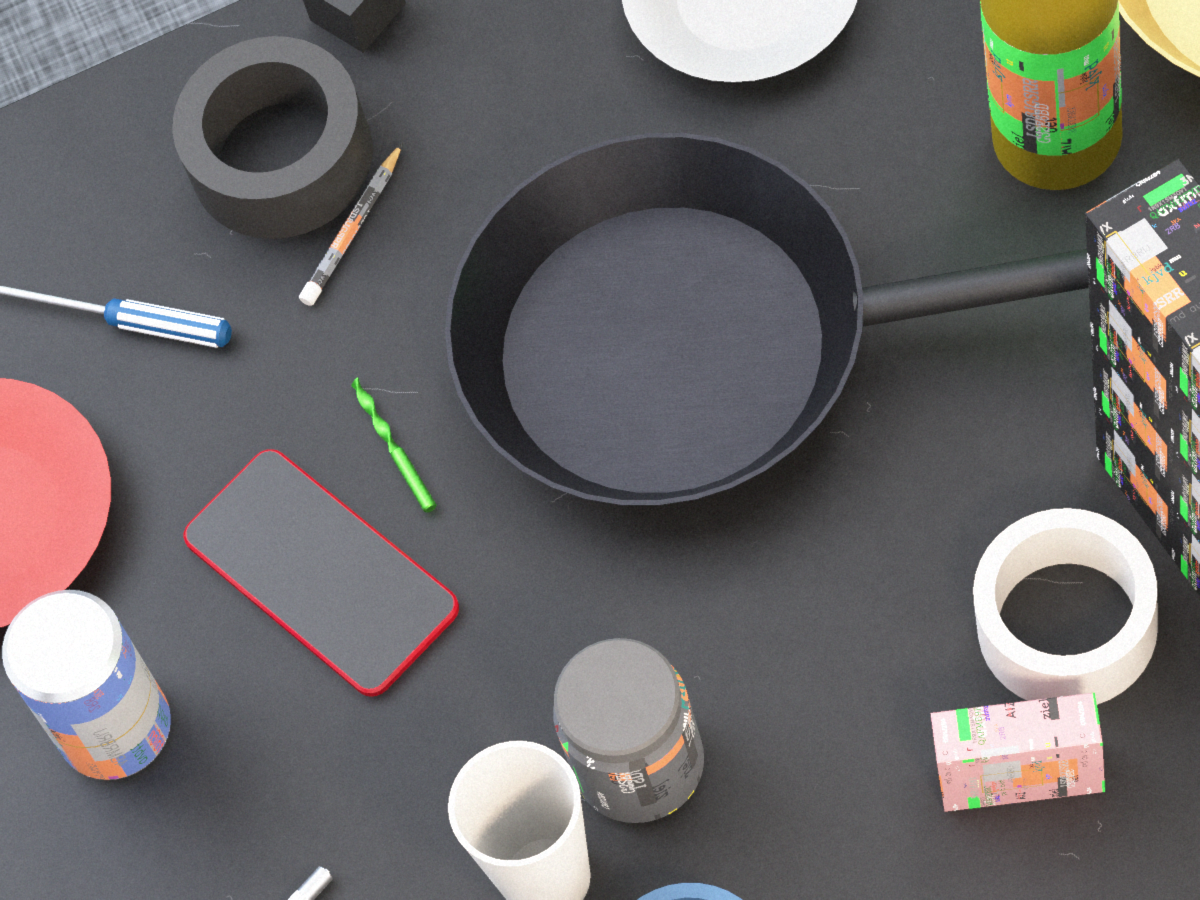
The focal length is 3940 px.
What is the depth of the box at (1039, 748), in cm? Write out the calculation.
Actual size ≈ 8.7 cm
Edge pixels: (937, 762), (1101, 741)
Apparent size = √((1101 − 937)² + (762 − 741)²) = 165 px
Depth = focal length × actual size ÷ apparent size = 3940 × 8.7 ÷ 165 = 207.7 cm
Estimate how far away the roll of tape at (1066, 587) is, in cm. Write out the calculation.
Actual size ≈ 10.3 cm
Edge pixels: (1066, 509), (1066, 695)
Apparent size = 695 − 509 = 186 px
Depth = focal length × actual size ÷ apparent size = 3940 × 10.3 ÷ 186 = 218.2 cm
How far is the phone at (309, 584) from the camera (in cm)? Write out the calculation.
Actual size ≈ 7.7 cm
Edge pixels: (278, 622), (364, 520)
Apparent size = √((364 − 278)² + (622 − 520)²) = 133 px
Depth = focal length × actual size ÷ apparent size = 3940 × 7.7 ÷ 133 = 228.1 cm
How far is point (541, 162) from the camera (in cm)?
235.1
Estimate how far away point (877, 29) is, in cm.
236.1
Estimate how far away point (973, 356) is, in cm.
225.7
